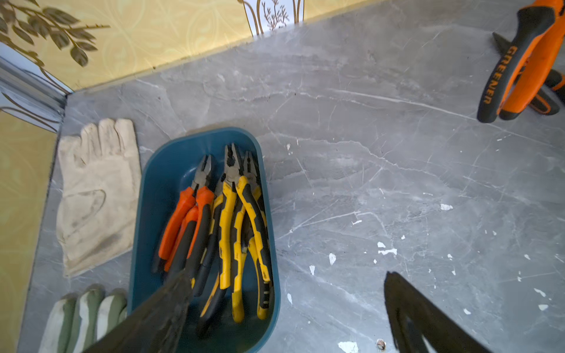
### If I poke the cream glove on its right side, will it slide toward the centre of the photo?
no

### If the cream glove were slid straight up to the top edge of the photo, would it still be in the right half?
no

